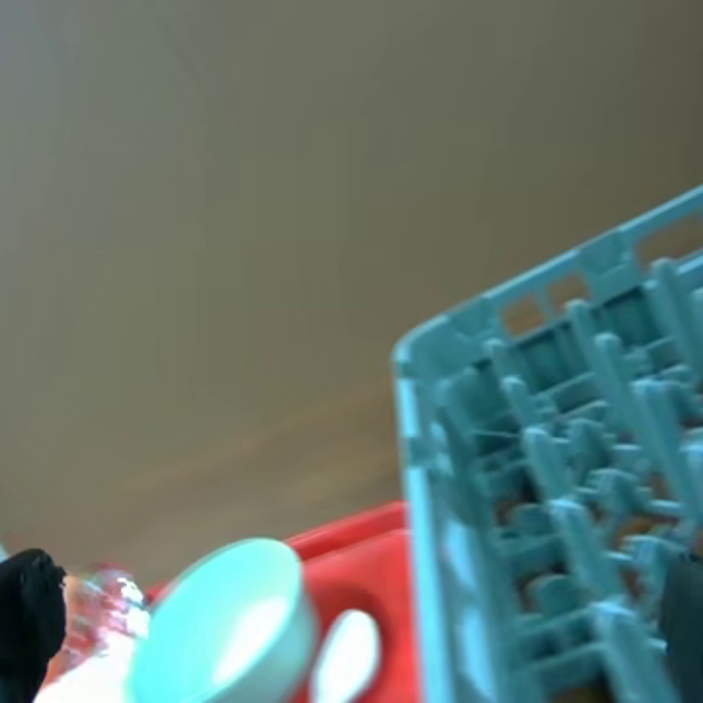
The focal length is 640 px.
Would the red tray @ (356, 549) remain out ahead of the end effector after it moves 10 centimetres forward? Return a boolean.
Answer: true
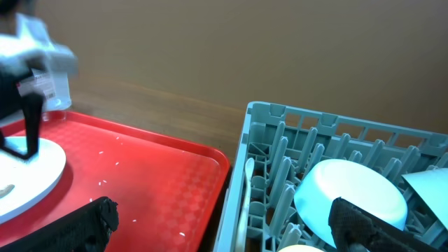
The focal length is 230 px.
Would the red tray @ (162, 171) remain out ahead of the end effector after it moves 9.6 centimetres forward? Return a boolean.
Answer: true
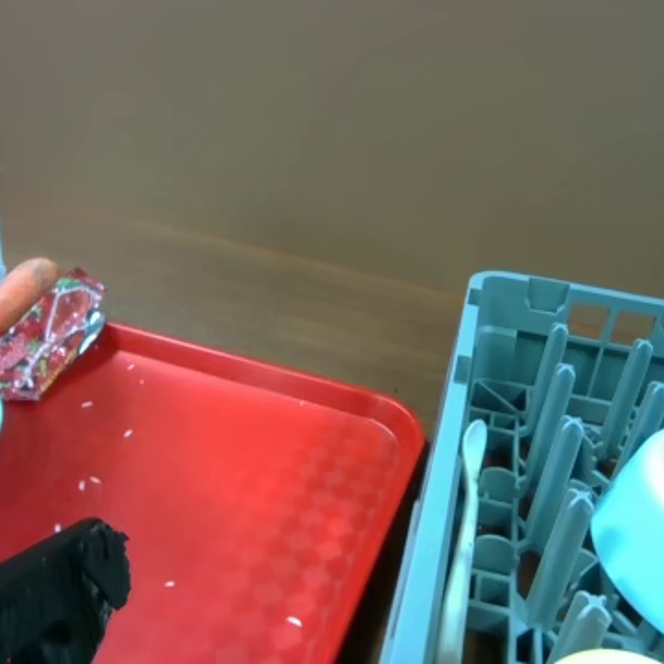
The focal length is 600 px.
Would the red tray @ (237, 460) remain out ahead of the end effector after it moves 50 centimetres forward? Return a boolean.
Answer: false
